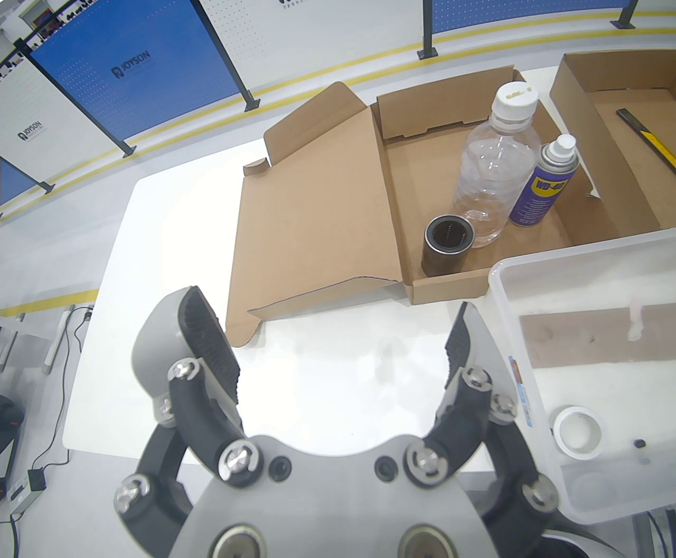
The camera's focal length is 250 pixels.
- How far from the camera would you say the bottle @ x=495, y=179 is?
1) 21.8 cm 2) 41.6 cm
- 1
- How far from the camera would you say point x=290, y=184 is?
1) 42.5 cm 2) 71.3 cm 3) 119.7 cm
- 1
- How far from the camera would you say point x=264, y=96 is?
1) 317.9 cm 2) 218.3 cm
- 2
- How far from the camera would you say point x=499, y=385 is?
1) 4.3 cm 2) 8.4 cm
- 2
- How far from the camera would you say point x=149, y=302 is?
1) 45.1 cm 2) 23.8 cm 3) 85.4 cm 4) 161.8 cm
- 1
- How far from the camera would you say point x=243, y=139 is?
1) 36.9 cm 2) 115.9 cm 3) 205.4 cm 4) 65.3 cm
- 3
